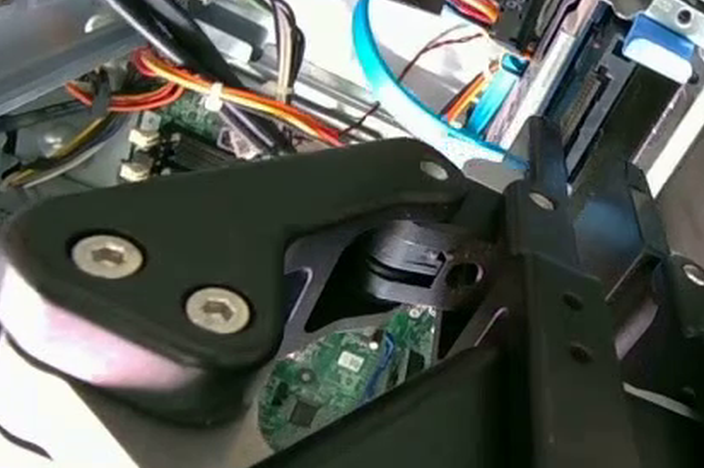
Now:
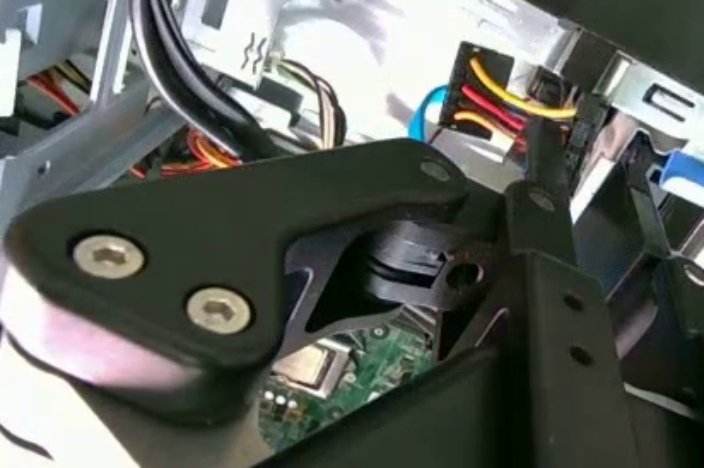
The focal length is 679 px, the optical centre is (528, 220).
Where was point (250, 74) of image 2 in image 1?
out of view
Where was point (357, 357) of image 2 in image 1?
hidden
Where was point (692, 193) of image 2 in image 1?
[660, 64]
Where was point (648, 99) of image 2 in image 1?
out of view
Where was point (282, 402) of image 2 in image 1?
hidden
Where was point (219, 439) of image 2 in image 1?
on the gripper
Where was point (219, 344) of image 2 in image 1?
on the gripper
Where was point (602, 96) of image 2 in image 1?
out of view
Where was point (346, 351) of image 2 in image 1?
hidden
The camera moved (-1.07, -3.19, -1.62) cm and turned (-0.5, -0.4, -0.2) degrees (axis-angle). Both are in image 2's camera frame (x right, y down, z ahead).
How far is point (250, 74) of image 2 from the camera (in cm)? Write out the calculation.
Same point in image 1: out of view, so can't triangulate
Depth ≈ 27.1 cm
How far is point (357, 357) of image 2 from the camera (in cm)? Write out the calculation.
Same point in image 1: hidden, so can't triangulate
Depth ≈ 39.8 cm
